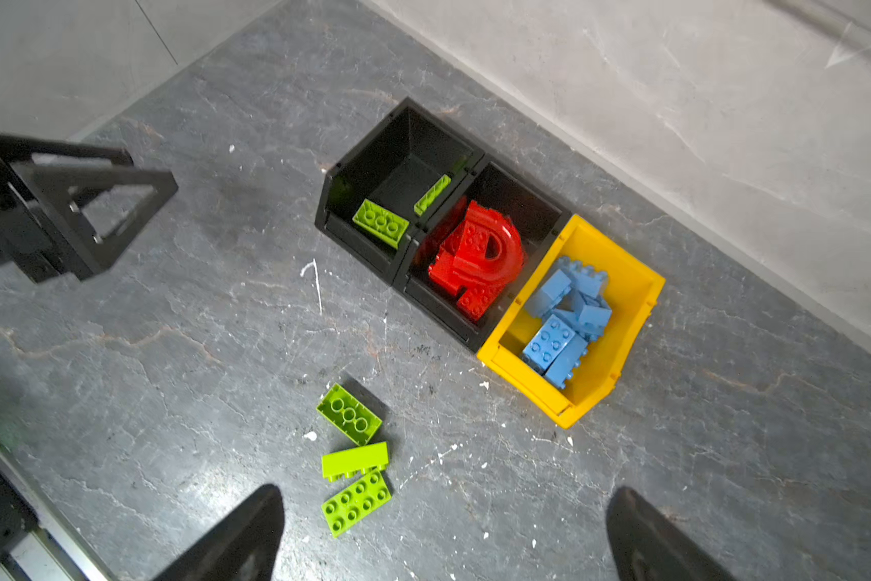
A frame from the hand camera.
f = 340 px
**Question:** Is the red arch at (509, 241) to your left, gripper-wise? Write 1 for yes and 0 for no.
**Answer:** 0

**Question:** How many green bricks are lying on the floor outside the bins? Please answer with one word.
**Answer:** Three

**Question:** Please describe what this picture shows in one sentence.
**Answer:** The picture shows two black bins and a yellow bin holding green, red and blue toy bricks on a grey marbled floor, with further green bricks lying loose nearby.

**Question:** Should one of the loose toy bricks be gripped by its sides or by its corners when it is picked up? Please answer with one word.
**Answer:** Sides

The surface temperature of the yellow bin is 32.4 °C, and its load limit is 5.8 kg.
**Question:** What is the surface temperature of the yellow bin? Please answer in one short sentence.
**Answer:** The surface temperature of the yellow bin is 32.4 °C.

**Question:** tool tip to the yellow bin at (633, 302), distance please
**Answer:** around 354 mm

